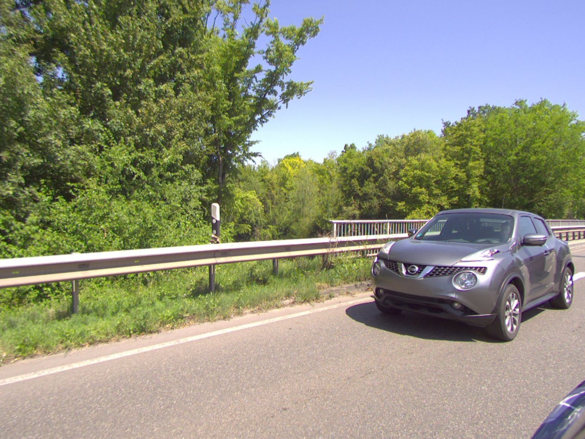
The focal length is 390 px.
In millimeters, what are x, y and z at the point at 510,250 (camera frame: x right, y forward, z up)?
(2960, 5617, -402)

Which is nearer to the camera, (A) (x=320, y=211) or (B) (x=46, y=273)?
(B) (x=46, y=273)

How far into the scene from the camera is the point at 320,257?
8.02 meters

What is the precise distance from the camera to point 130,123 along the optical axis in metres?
8.17

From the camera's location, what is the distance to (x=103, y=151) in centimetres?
701

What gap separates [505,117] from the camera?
1816 inches

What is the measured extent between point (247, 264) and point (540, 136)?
4501 centimetres

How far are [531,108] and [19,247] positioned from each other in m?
58.2

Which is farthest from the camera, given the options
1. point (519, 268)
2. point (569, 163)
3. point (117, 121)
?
point (569, 163)

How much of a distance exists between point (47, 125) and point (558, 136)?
169 feet

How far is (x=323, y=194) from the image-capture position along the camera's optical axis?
2025 inches

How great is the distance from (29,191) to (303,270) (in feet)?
20.0

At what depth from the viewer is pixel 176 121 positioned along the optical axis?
8914mm

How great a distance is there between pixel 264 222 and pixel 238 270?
57.3m

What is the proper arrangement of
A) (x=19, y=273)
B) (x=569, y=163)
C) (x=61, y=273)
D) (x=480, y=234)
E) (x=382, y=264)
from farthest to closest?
(x=569, y=163) > (x=480, y=234) > (x=382, y=264) > (x=61, y=273) > (x=19, y=273)

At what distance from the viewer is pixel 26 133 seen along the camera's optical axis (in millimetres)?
6955

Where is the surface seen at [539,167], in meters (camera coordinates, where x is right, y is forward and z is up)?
(26.81, 44.87, 5.43)

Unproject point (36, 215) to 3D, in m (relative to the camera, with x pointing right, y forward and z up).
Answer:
(-4.59, 6.62, 0.06)

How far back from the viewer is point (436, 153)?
142 feet

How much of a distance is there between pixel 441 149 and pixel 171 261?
44843 mm

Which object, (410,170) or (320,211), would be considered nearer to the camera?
(410,170)

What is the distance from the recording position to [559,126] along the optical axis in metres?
42.2
